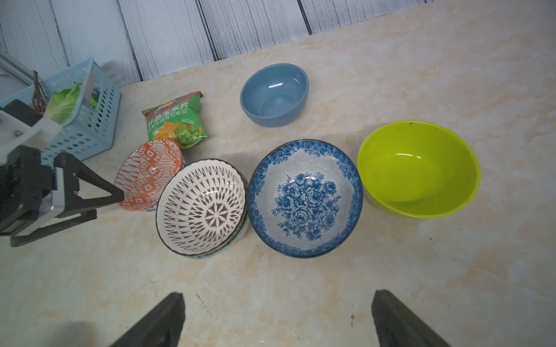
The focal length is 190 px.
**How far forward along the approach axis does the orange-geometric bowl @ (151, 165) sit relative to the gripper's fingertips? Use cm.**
23.3cm

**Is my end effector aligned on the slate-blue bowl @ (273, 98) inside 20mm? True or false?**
False

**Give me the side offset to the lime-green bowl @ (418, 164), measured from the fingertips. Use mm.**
176mm to the right

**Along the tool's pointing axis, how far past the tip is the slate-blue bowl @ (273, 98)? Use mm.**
316mm

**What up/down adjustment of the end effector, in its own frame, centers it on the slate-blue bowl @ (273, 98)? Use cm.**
5.7cm up

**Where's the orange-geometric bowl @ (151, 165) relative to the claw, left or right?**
Left

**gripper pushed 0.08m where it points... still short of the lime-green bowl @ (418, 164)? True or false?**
True

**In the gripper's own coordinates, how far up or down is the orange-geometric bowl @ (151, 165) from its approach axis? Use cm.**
3.3cm down

